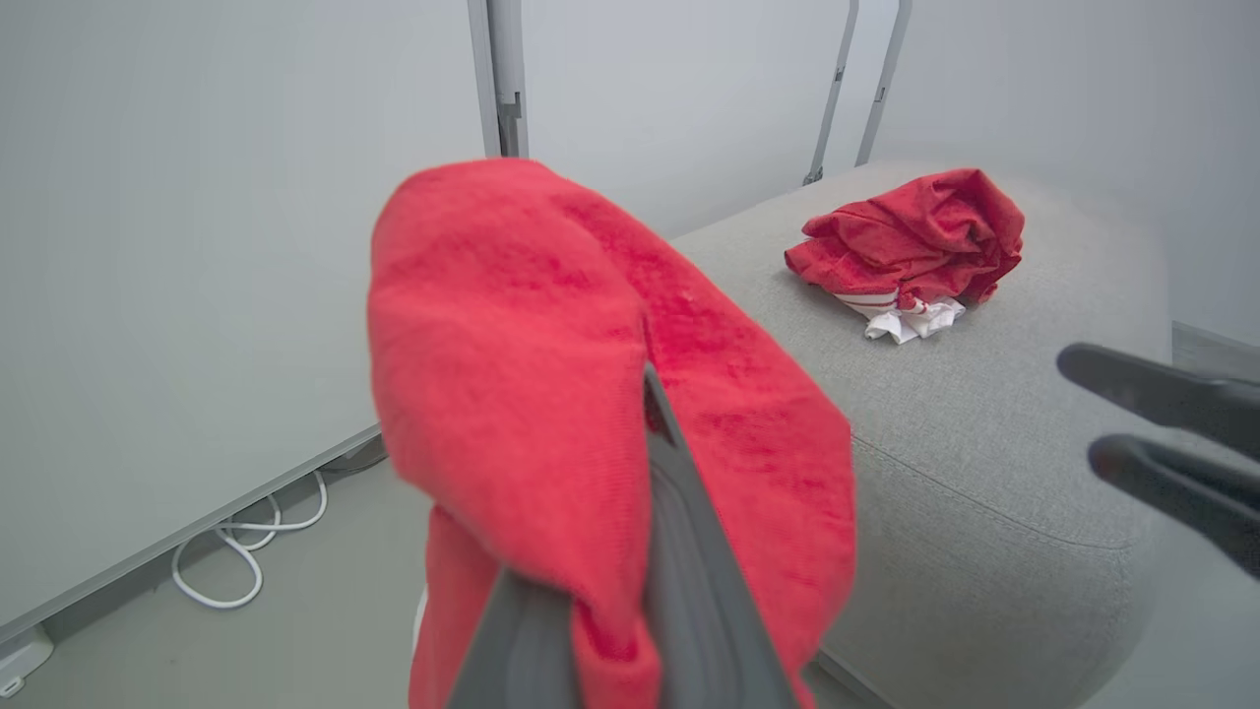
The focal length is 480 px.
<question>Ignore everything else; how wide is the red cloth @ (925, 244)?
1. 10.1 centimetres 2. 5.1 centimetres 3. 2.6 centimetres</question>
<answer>1</answer>
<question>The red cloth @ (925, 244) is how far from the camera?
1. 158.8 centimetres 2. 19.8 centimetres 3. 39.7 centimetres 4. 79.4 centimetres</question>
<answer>3</answer>
